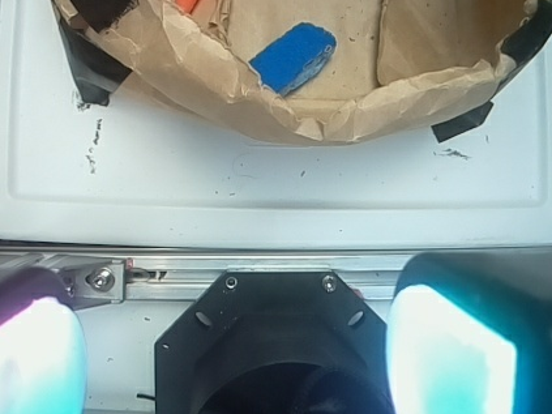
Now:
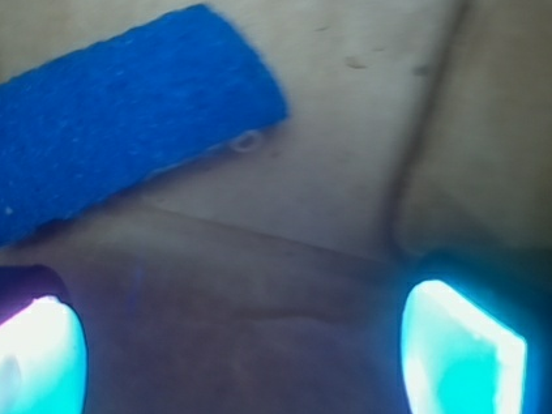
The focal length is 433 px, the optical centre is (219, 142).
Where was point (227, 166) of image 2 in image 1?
[319, 77]
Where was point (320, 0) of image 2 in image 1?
[337, 21]
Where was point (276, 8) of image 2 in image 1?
[324, 26]
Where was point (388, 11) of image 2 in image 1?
[357, 21]
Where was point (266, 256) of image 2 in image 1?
[339, 103]
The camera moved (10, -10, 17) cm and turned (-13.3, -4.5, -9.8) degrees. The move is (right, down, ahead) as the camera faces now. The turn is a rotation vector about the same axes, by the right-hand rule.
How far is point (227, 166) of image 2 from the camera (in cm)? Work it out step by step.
Same point in image 1: (319, 77)
Lens distortion: small
With the camera's turn undone = (319, 77) rotated by (13.3, 4.5, 9.8) degrees = (382, -11)
Shift in y = -11 - 166 = -177 px
Pixels from centre = -11 - 142 = -153 px
Depth = (focal length * move down - pixels from centre * move ahead) / shift = (433 * (-10) - (-153) * 17) / (-177) = (-4330 - (-2601)) / (-177) = -1729 / (-177) = 9.8 cm
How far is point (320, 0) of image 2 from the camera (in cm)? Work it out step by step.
Same point in image 1: (337, 21)
Lens distortion: small
With the camera's turn undone = (337, 21) rotated by (13.3, 4.5, 9.8) degrees = (418, -73)
Shift in x = 418 - 320 = 98 px
Pixels from centre = 418 - 219 = 199 px
Depth = (focal length * move right - pixels from centre * move ahead) / shift = (433 * 10 - 199 * 17) / 98 = (4330 - 3383) / 98 = 947 / 98 = 9.7 cm
